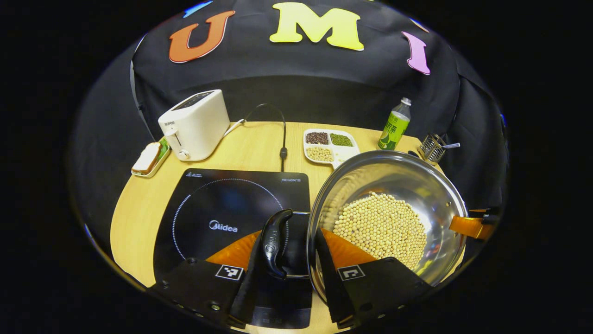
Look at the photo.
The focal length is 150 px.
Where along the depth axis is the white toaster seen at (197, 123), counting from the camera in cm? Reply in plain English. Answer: That's 27.9cm.
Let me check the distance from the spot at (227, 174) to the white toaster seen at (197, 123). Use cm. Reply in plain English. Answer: Around 17.4cm.
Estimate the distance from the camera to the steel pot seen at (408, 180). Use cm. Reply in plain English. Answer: Its depth is about 20.2cm.
